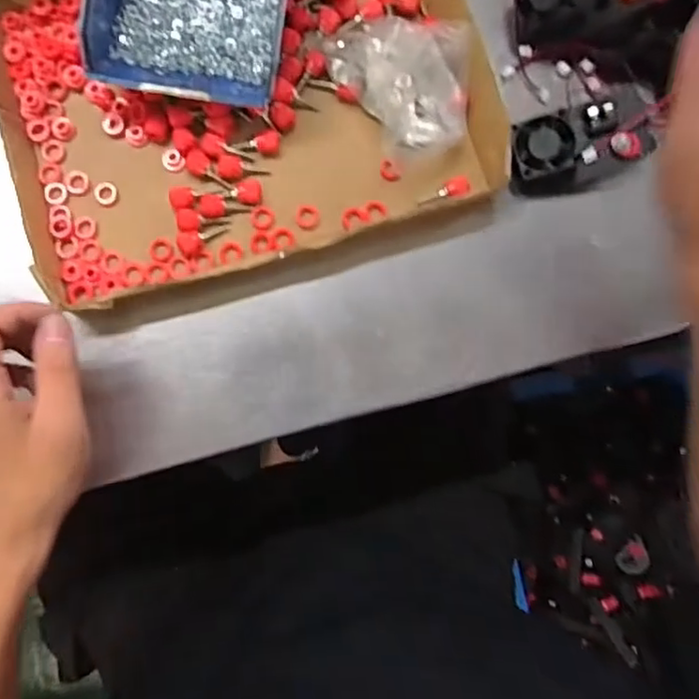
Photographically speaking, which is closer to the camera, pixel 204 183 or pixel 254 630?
pixel 204 183

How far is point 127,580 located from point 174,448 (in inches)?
9.23

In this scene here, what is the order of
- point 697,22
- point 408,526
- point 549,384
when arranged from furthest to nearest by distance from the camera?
point 549,384, point 408,526, point 697,22

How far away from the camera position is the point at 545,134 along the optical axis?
0.43m

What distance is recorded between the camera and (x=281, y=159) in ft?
1.40

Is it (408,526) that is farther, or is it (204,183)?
(408,526)

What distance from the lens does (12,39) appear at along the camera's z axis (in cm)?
39.0

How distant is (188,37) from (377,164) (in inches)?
6.18

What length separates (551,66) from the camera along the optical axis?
0.46 metres

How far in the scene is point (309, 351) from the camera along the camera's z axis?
42.7 cm

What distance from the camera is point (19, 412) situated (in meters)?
0.31

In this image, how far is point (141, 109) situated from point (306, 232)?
14.4 cm

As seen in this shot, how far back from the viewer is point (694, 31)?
0.31 m

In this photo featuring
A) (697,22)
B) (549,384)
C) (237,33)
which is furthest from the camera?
(549,384)

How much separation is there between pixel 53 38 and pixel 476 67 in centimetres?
29.7

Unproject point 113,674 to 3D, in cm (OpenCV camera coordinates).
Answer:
(-22.0, 29.1, 58.3)

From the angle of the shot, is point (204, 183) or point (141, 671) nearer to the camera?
point (204, 183)

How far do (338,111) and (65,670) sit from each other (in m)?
0.57

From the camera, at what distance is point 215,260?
0.41m

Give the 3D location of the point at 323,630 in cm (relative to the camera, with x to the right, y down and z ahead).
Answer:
(-2.7, 23.2, 55.6)

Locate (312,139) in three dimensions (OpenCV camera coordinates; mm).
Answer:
(-28, -151, 426)

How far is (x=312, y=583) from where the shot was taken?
0.56 meters

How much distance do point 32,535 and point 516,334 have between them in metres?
0.33
